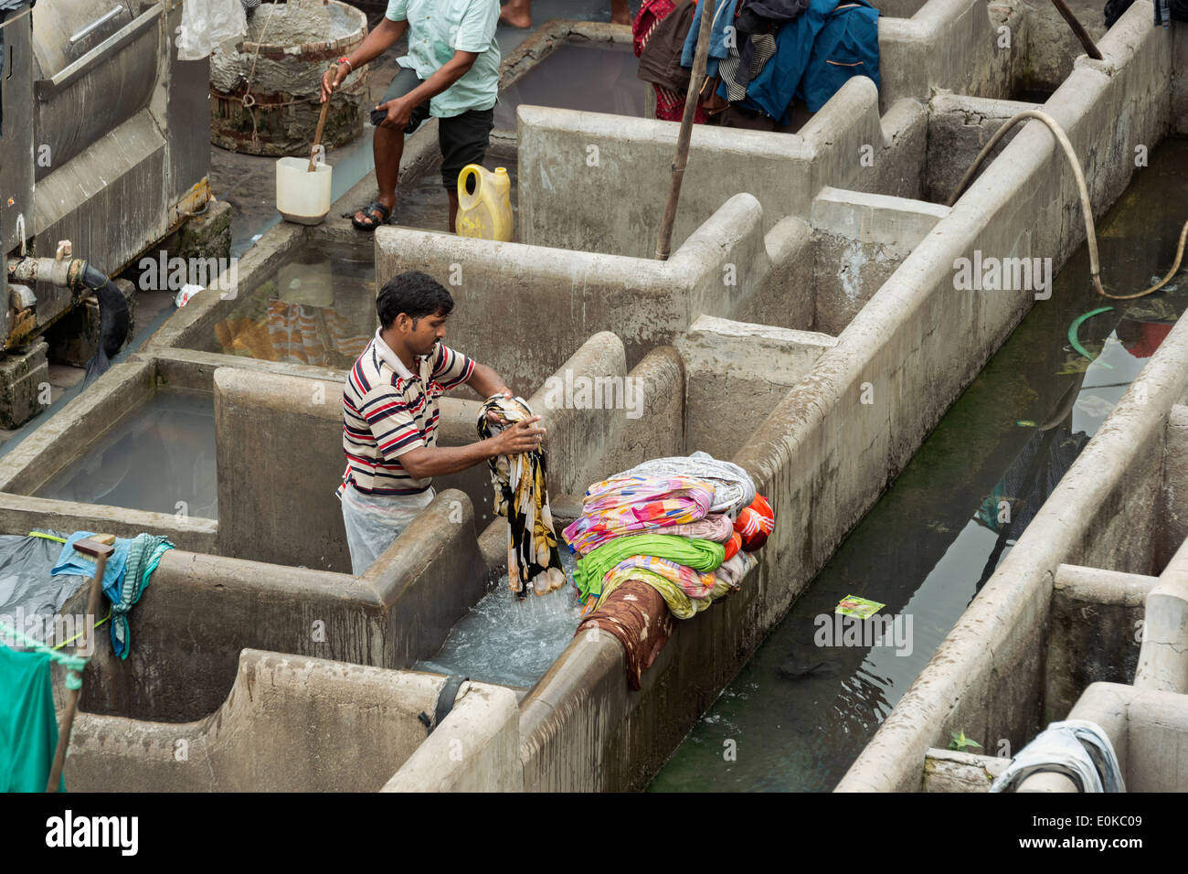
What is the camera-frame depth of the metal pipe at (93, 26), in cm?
1710.9
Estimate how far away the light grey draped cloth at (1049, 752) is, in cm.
964.1
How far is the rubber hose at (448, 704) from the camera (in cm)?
1049.2
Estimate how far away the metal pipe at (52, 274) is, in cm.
1642.2
